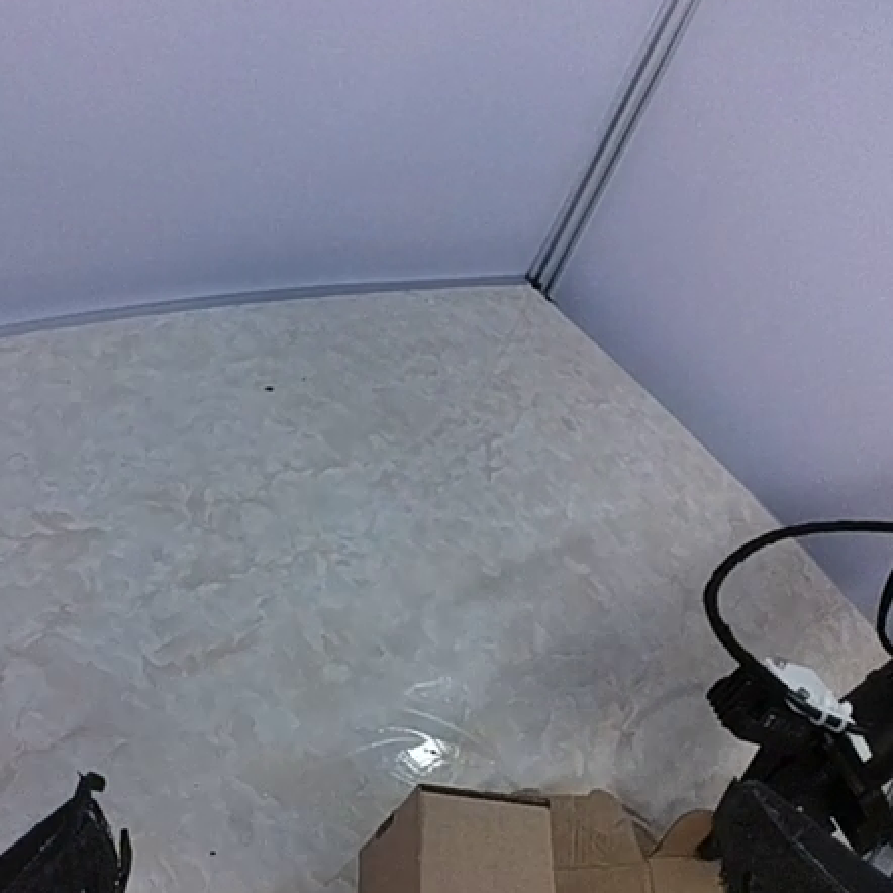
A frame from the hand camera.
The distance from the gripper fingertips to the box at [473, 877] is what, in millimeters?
about 189 mm
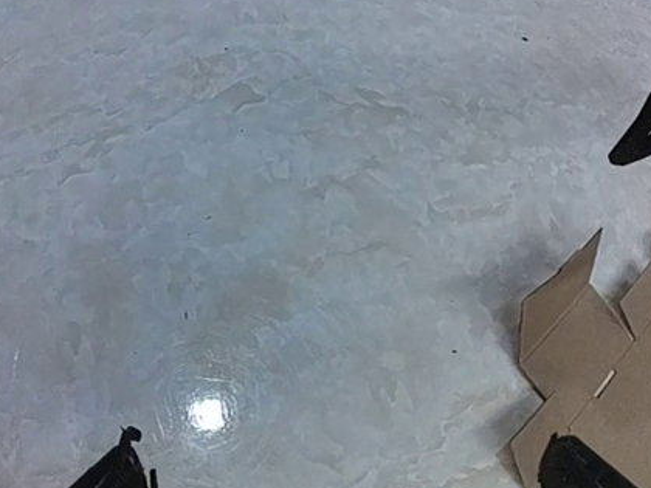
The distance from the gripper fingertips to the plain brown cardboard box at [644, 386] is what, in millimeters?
about 375 mm
